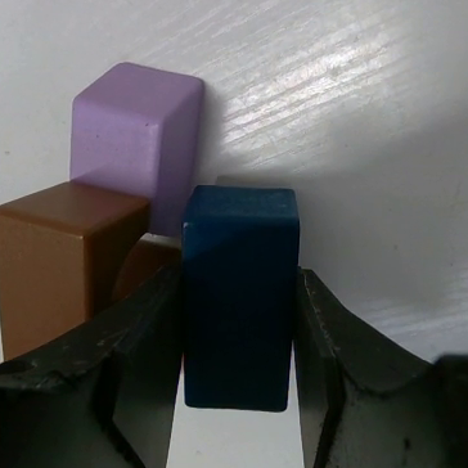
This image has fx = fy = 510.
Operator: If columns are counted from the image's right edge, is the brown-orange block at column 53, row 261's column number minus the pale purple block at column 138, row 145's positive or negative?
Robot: Positive.
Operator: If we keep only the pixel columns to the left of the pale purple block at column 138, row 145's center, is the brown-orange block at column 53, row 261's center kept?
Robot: Yes.
